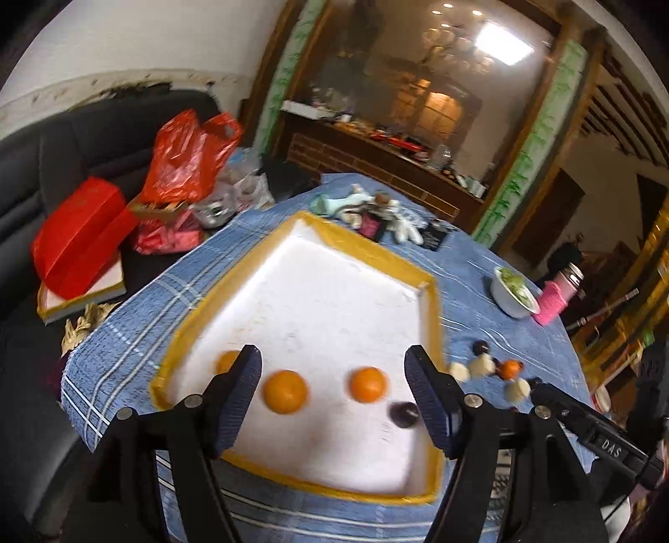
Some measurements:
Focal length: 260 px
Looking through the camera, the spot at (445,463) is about 19 centimeters away.
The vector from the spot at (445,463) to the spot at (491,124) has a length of 155 centimeters.
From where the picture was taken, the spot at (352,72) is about 111 centimeters away.
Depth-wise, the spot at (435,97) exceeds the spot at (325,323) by 77 centimeters.
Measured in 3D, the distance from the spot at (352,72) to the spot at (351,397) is 159 centimeters.
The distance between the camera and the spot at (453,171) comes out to 118 centimeters.
